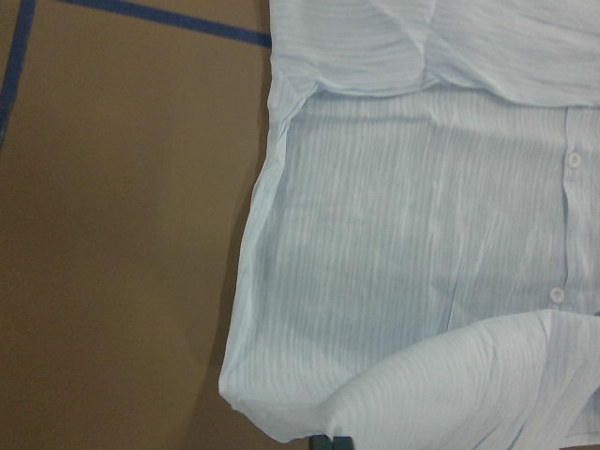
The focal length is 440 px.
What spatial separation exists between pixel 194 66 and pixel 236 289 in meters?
0.158

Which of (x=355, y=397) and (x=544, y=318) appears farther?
(x=544, y=318)

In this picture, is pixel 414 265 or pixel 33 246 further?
pixel 414 265

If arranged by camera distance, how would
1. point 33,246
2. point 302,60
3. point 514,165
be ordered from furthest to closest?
point 514,165 → point 302,60 → point 33,246

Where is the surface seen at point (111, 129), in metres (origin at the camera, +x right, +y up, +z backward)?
(-0.126, 0.065, -0.289)

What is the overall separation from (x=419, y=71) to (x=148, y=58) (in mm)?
199

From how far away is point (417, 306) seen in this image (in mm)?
321

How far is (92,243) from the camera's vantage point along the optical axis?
281mm

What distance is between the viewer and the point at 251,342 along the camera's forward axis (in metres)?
0.294

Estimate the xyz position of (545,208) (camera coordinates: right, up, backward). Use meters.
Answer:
(0.197, 0.015, -0.351)

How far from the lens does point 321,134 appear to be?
317 mm

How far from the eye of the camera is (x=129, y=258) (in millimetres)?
285

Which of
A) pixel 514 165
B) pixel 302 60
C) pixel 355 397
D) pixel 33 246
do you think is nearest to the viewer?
pixel 355 397

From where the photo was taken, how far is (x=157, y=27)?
0.301m

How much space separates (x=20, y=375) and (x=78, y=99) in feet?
0.584

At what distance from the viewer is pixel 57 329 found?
0.894 feet

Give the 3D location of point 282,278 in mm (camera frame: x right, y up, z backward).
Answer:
(-12, -36, -302)

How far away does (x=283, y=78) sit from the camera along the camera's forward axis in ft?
1.010

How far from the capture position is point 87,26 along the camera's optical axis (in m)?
0.292

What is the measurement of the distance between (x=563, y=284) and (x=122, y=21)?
38.4 cm

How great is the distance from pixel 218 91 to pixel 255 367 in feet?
0.631

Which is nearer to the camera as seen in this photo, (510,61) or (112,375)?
(112,375)

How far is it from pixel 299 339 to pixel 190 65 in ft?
0.673
